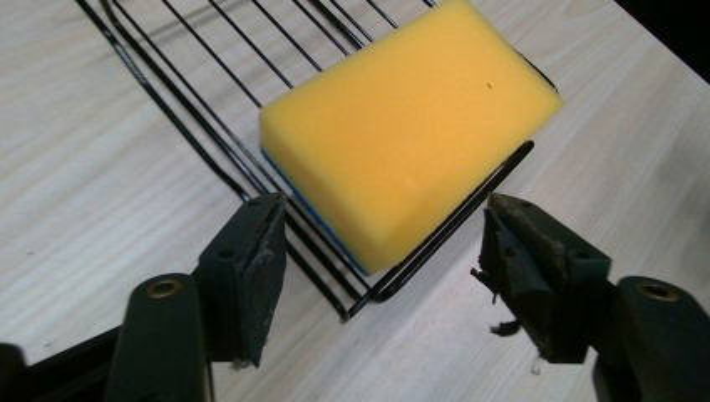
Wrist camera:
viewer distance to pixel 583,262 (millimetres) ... 67
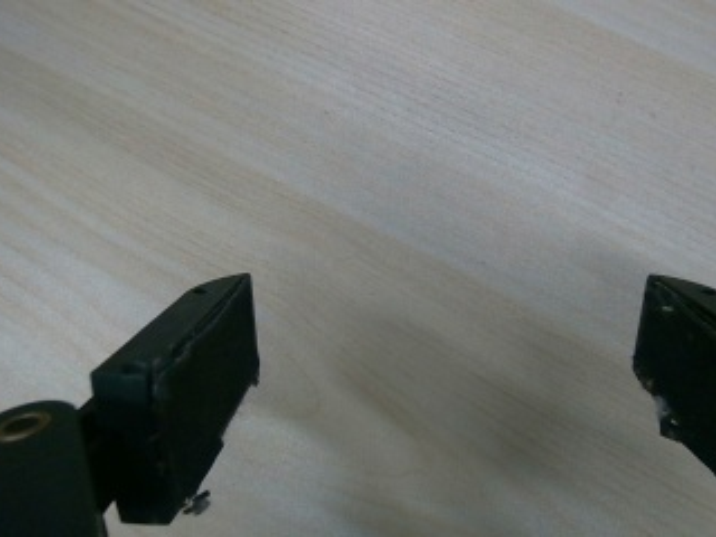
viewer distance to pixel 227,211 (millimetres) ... 137
